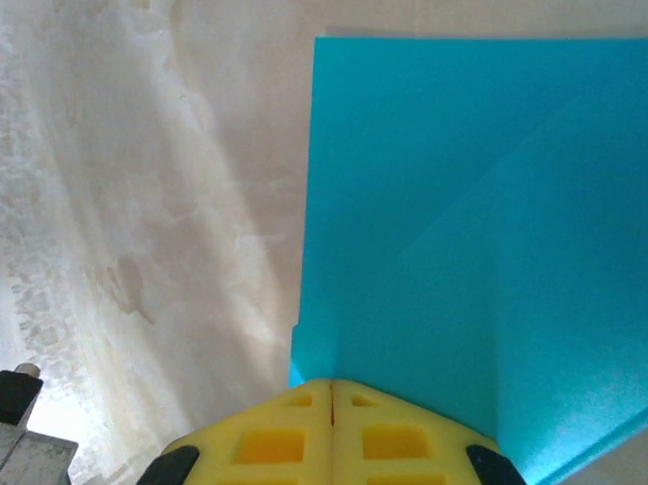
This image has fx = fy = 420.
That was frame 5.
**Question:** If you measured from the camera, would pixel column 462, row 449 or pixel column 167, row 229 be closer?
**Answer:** Pixel column 462, row 449 is in front.

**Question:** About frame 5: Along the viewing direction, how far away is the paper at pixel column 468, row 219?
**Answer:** The camera is 2.6 inches from the paper at pixel column 468, row 219.

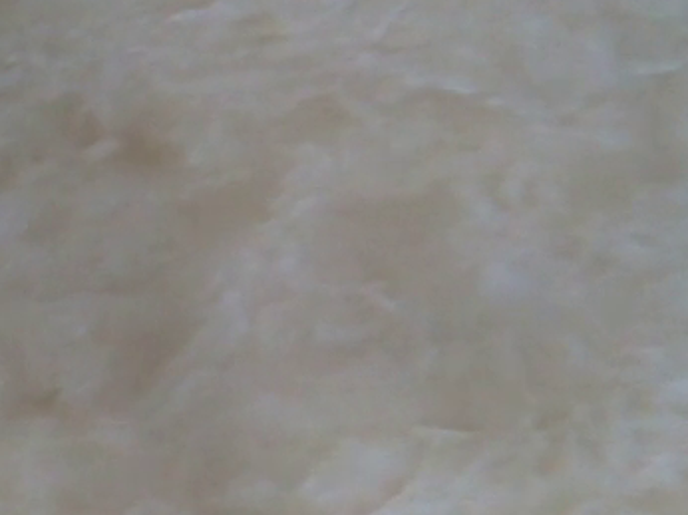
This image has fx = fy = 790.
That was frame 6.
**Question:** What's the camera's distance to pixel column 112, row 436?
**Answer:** 12.1 inches, roughly.

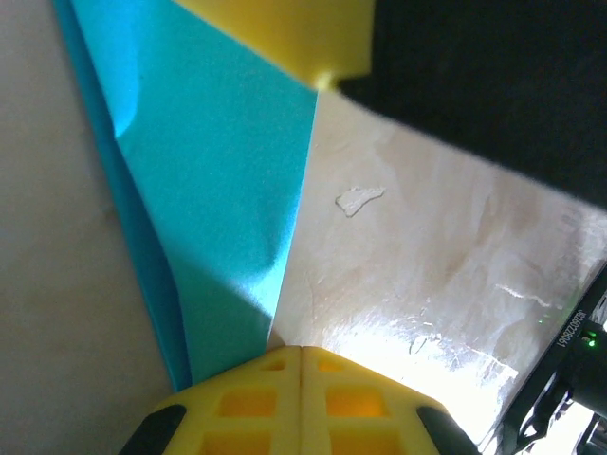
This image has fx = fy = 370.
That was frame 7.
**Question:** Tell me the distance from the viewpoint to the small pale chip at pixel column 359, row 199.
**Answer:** About 3.6 inches.

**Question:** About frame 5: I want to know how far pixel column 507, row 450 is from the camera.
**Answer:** 2.6 inches from the camera.

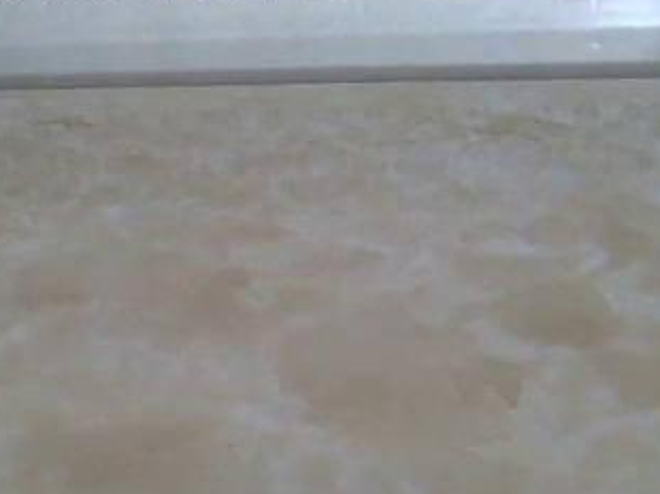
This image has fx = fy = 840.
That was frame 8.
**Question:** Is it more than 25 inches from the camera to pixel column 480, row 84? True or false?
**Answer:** False

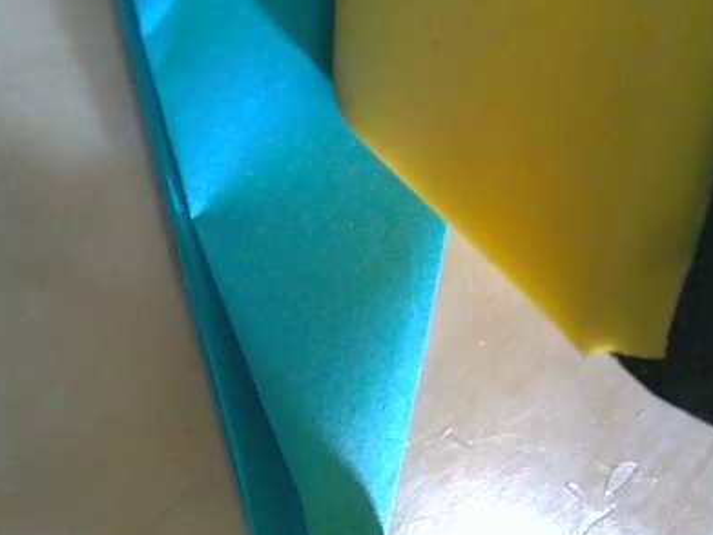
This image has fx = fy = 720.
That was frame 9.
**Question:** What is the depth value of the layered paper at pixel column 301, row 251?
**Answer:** Close to 2.9 inches.

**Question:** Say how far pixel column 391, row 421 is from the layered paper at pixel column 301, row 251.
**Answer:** I'd say 1.1 inches.

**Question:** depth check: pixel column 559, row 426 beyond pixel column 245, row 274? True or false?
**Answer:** True

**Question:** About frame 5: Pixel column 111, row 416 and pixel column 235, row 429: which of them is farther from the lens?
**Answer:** Pixel column 111, row 416, it's more distant.

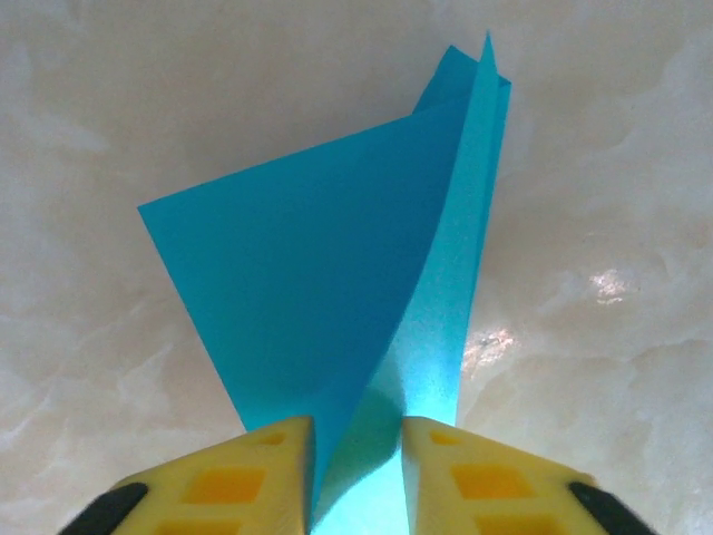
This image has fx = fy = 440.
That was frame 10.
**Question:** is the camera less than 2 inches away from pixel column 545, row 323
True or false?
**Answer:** False

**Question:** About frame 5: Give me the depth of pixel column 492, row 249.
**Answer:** The camera is 2.5 inches from pixel column 492, row 249.

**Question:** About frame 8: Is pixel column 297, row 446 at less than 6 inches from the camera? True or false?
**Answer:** False

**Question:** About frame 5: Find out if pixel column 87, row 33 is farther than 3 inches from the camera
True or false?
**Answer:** True

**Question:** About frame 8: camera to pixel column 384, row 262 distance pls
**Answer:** 12.1 inches, roughly.

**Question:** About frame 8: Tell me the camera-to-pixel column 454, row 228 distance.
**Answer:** It's roughly 13.0 inches from the lens.

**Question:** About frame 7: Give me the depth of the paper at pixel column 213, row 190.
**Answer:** 2.5 inches, roughly.

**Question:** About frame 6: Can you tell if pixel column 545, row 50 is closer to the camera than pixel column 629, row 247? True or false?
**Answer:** False

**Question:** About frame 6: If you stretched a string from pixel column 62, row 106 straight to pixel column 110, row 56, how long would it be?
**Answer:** 1.5 inches or so.

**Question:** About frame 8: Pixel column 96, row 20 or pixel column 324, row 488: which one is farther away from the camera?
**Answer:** Probably pixel column 96, row 20.

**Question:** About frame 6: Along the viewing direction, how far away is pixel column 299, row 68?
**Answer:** The camera is 15.8 inches from pixel column 299, row 68.

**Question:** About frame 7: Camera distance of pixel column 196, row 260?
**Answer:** About 2.6 inches.

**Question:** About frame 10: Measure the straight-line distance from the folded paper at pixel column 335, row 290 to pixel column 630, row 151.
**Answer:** Roughly 2.9 inches.

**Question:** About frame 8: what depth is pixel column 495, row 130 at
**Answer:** It's 15.9 inches away.

